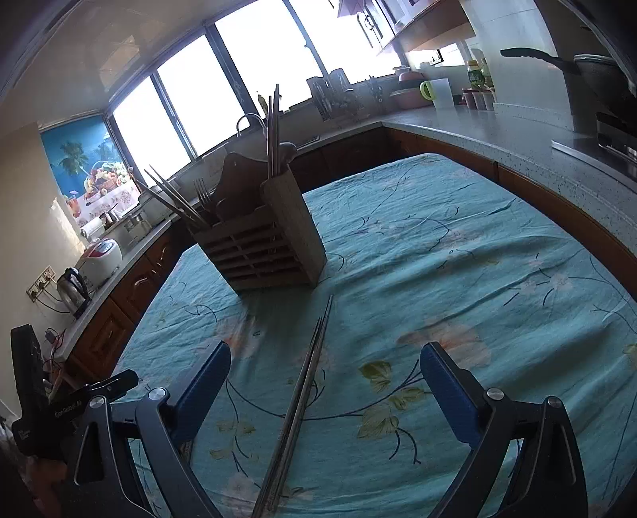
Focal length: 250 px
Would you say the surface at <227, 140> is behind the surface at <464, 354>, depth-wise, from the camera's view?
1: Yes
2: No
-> 1
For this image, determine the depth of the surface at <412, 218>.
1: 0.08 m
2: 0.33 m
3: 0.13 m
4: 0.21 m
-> 2
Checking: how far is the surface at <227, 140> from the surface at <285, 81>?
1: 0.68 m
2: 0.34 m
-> 1
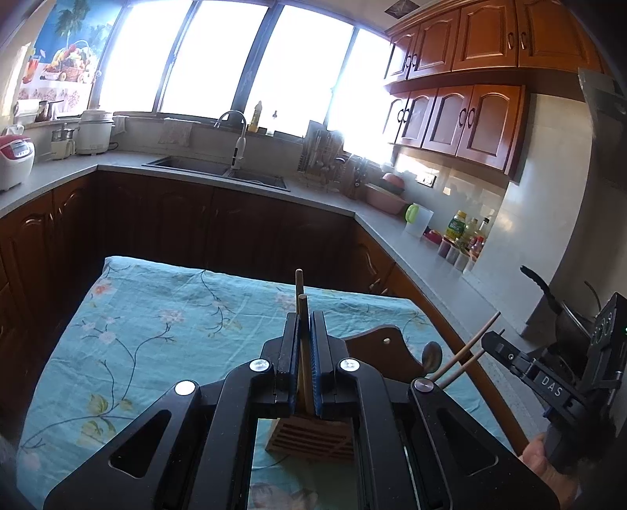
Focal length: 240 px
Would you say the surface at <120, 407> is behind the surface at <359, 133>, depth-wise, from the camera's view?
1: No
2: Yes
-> 1
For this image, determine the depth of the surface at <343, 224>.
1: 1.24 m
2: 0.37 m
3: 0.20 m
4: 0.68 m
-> 1
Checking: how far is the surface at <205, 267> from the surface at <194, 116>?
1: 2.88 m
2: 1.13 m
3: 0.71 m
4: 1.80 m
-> 2
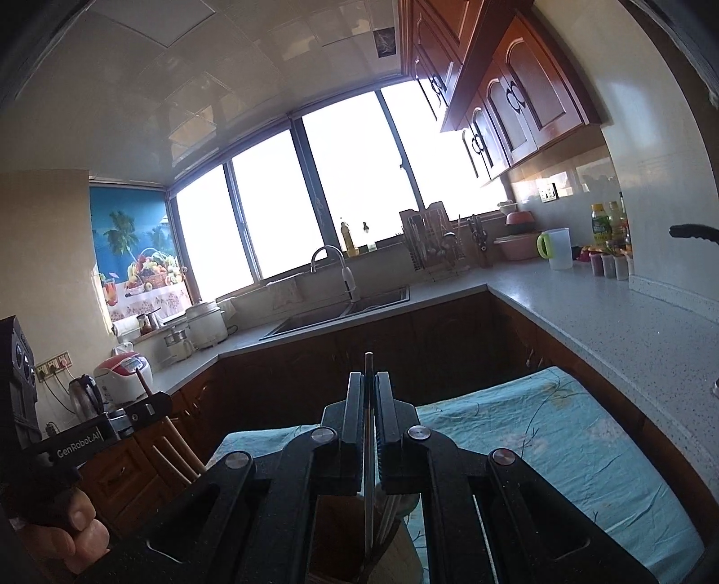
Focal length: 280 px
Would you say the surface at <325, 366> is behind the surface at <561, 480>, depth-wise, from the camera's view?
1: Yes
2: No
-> 1
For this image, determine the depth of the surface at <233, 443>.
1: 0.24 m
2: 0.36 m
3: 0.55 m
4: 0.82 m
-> 3
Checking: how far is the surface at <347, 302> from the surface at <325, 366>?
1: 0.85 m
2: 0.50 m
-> 2
